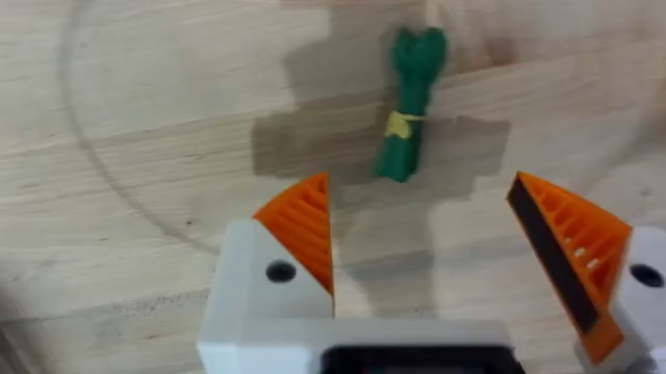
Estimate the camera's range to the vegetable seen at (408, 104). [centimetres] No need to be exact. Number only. 24
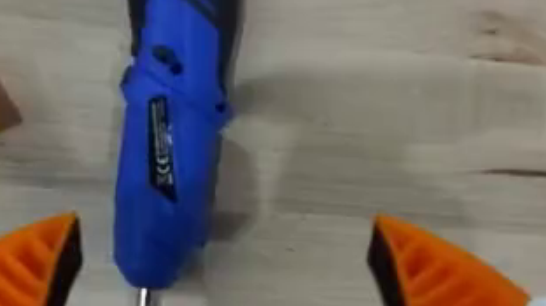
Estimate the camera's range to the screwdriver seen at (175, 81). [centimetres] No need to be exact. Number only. 31
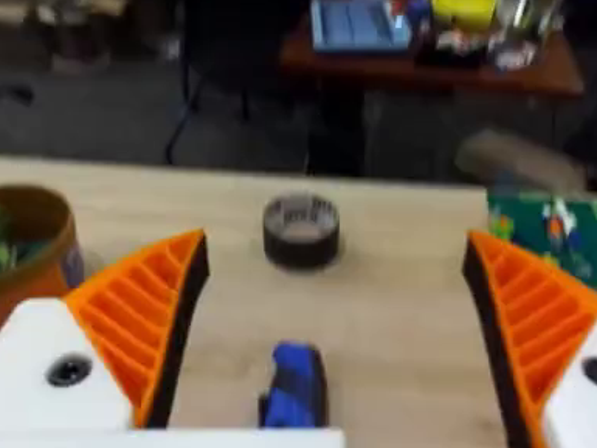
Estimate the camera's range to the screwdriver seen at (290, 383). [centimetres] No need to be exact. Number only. 48
